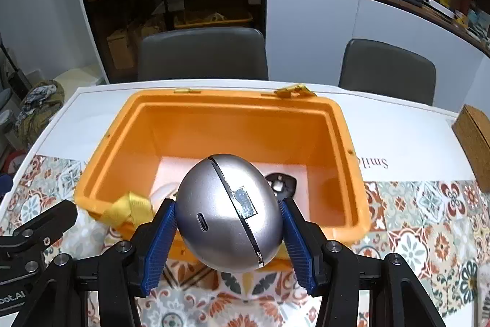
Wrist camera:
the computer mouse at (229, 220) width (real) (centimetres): 5.0
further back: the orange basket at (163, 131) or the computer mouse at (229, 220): orange basket
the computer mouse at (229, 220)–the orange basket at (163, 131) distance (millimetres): 277
